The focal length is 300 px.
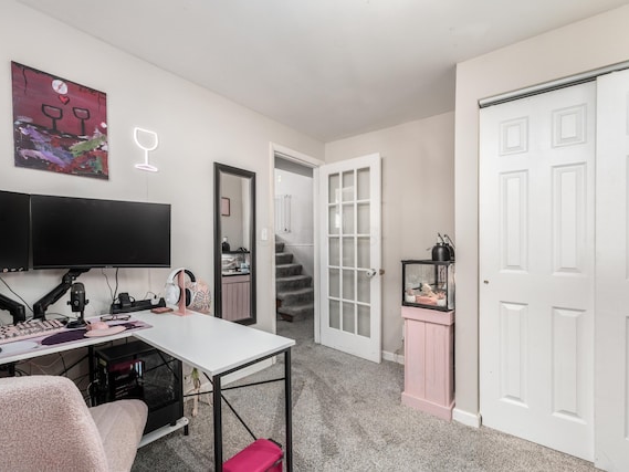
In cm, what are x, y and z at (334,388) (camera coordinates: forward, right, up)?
(255, 17, -131)

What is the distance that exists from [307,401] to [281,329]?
1.94 meters

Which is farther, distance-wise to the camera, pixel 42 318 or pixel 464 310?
pixel 464 310

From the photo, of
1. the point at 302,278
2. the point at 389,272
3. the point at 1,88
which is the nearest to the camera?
the point at 1,88

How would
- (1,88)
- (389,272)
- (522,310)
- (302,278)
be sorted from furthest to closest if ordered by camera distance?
(302,278) → (389,272) → (522,310) → (1,88)

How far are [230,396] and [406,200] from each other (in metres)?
2.50

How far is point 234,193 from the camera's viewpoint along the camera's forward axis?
2.73 m

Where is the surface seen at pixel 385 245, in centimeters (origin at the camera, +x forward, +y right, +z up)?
(332, 78, -11)

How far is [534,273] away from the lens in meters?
1.92

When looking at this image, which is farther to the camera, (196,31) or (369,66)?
(369,66)

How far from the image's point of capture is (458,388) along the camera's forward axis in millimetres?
2144

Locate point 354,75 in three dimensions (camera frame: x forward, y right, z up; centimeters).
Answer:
(228, 30, 123)

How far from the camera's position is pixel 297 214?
19.7ft

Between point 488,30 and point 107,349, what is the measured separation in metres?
2.97

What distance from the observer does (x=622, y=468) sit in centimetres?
163

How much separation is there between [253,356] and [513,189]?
6.29 feet

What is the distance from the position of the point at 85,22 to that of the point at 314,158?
2.35 meters

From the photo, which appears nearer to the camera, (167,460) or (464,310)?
(167,460)

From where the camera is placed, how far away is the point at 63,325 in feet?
5.06

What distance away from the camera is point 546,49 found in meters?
1.84

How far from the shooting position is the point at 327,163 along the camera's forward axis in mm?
3818

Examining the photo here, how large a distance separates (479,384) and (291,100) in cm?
269

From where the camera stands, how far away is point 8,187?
1.55 meters
